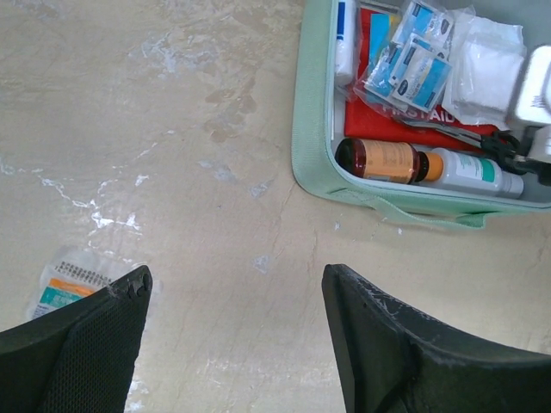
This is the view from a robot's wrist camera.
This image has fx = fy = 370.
- the small packet near 70,288 depth estimate (inches): 11.8
- the spot at pixel 476,389-the desk near 22,129 closer to camera: spot at pixel 476,389
- direct distance the spot at pixel 89,368–the small packet near 70,288 (inches): 9.6
- the spot at pixel 89,368 camera distance (inches): 3.6
- farther item, the spot at pixel 495,226 vs the spot at pixel 311,151: spot at pixel 495,226
- farther object (the spot at pixel 65,291 | the spot at pixel 495,301): spot at pixel 495,301
- the spot at pixel 107,143 distance from lens (inches): 12.6
